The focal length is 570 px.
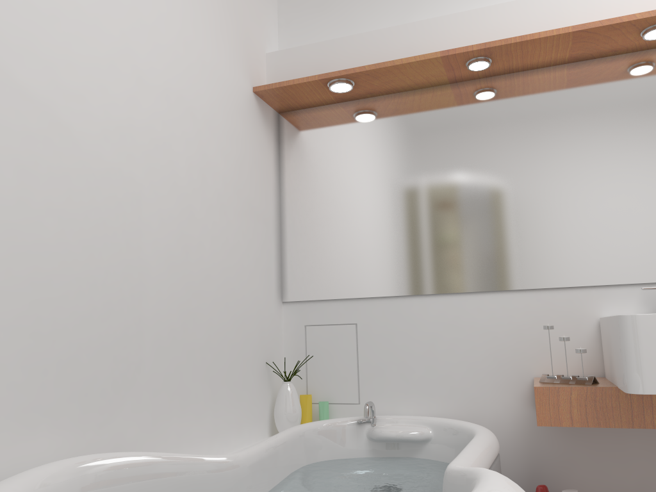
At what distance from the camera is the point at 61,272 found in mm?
1356

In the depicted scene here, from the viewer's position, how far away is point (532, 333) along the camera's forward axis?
2.18m

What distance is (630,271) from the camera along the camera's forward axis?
2.08m

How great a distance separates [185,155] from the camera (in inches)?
74.8

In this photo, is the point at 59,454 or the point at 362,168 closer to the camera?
the point at 59,454

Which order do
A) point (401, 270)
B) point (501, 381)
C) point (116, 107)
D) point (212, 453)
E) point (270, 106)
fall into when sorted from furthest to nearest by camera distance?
point (270, 106) > point (401, 270) > point (501, 381) > point (212, 453) > point (116, 107)

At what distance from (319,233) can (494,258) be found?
757mm

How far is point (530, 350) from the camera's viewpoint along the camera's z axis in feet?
7.12

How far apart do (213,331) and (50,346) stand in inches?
28.1

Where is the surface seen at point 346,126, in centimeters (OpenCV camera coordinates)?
(8, -54, 254)

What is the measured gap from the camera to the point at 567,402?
178 cm

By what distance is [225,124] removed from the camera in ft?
7.15

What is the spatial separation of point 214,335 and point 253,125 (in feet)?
3.05

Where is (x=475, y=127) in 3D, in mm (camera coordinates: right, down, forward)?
(607, -488, 2347)

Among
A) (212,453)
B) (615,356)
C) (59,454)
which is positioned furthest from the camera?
(212,453)

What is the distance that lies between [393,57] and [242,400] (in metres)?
1.51

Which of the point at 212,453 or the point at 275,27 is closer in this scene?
the point at 212,453

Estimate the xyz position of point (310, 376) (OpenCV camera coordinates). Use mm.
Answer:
(-76, 563, 2455)

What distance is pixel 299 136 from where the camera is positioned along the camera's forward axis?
262cm

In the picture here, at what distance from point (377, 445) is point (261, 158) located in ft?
4.16

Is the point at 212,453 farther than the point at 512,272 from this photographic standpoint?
No

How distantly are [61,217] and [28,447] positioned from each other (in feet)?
1.72

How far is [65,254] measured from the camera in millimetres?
1373
